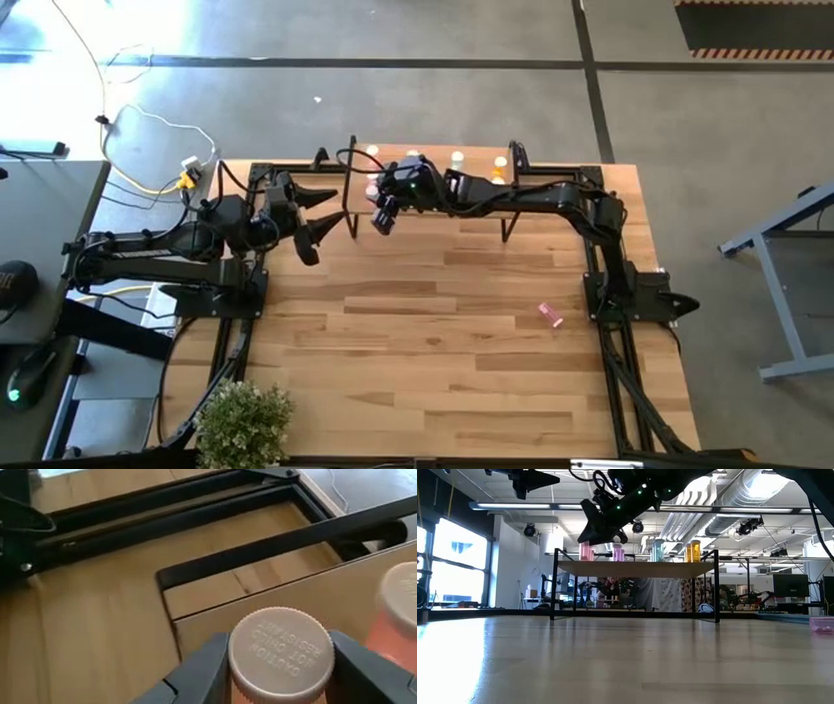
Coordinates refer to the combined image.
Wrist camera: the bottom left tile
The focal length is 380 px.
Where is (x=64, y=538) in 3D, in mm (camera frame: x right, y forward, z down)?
(-159, 437, -54)

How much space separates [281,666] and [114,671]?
0.270 meters

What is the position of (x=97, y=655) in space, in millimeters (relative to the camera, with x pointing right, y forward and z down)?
(-98, 348, 62)

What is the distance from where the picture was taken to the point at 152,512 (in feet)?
1.536

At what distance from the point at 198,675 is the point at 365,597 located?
0.435 feet

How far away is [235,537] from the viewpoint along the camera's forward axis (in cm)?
43.7

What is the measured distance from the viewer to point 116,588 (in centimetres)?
39.9

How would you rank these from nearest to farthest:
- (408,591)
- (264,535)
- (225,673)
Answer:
(225,673)
(408,591)
(264,535)

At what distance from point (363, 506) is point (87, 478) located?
5.182 ft

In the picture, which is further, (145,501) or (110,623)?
(145,501)

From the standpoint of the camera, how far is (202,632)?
0.175 meters

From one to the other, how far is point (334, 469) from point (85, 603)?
193.7cm

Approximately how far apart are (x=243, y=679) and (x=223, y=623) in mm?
90

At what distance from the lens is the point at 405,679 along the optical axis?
0.233 ft

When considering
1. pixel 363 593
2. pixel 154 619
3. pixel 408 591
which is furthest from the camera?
pixel 154 619

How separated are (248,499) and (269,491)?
0.031m

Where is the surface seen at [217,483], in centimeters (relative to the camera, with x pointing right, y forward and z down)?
(1.3, 48.4, -13.2)

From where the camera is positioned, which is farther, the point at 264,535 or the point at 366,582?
the point at 264,535

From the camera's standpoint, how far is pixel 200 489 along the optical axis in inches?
18.94

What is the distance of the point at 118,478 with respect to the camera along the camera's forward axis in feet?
1.737

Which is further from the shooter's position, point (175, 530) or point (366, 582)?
point (175, 530)

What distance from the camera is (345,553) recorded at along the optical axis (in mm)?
386

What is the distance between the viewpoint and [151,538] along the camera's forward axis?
44.4 cm
